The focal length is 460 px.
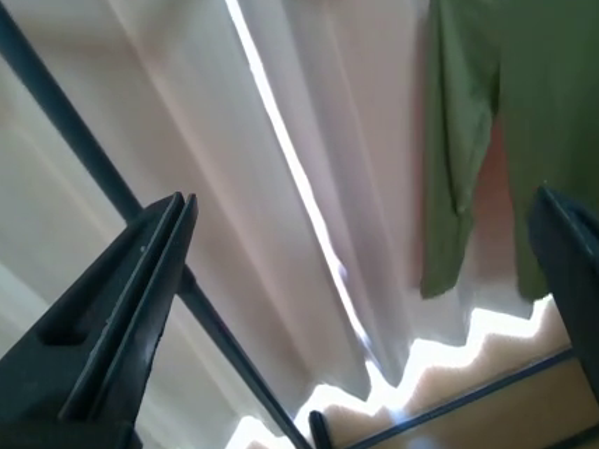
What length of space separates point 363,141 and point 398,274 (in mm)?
324

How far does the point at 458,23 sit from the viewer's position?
1.546ft

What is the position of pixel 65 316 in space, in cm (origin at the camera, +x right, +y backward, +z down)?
(-5.3, -10.6, 2.1)

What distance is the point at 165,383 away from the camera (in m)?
0.879

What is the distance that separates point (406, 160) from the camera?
701 millimetres

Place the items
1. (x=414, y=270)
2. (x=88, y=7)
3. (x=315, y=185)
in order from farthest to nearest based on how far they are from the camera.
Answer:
(x=414, y=270) > (x=315, y=185) > (x=88, y=7)

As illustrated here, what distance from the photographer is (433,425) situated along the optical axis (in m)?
1.001

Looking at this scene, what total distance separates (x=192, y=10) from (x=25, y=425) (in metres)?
0.463

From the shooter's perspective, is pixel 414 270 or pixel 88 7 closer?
pixel 88 7

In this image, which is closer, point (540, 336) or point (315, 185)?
point (315, 185)

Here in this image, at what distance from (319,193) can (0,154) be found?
15.00 inches

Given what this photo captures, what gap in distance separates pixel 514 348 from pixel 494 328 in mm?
66

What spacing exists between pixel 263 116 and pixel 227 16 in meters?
0.123

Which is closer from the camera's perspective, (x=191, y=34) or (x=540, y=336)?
(x=191, y=34)

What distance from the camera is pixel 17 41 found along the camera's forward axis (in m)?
0.297

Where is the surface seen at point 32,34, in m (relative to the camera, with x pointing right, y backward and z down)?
(-0.250, -0.445, -0.179)

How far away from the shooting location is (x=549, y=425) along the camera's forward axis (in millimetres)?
934

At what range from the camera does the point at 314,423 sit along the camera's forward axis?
1.076 metres

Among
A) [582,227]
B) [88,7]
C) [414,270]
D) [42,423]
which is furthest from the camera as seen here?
[414,270]

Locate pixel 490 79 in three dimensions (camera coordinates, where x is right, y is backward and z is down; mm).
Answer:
(211, -494, -161)

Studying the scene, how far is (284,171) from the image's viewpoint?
0.613 m

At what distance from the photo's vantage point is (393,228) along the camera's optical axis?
0.794m

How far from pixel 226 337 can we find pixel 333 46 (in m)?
0.377
